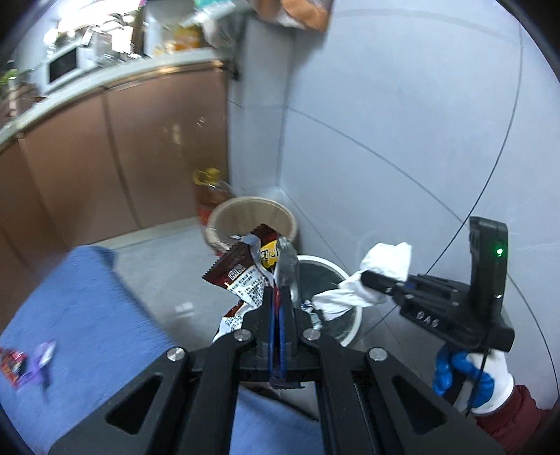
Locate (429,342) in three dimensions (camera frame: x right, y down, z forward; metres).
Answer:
(0.304, 0.213, 0.309)

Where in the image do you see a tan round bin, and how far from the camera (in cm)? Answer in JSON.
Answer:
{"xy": [252, 221], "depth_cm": 80.4}

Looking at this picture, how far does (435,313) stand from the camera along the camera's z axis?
12.3 cm

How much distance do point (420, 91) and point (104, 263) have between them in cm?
59.2

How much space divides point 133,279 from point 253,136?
74.7cm

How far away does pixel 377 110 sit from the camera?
1.023 ft

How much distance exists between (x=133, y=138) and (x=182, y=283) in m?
0.587

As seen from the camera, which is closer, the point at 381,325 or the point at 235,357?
the point at 235,357

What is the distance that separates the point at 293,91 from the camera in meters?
0.527

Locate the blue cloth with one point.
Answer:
(88, 315)

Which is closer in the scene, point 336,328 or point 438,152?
point 438,152

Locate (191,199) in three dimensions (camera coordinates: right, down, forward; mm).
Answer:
(-372, -158, 872)

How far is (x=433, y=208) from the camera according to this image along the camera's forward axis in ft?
0.897

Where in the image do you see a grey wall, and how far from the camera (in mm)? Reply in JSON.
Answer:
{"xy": [385, 140], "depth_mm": 323}

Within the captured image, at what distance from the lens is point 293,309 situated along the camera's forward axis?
0.098 metres

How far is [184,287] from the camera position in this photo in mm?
770

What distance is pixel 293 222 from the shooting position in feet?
2.213

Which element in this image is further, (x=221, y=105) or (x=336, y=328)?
(x=221, y=105)

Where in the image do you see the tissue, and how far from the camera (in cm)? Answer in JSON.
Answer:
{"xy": [387, 260], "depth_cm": 20.8}

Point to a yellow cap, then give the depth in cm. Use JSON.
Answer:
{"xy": [212, 174], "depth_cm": 73.1}

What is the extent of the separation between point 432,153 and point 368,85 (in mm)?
181

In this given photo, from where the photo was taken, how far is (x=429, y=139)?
0.242 m
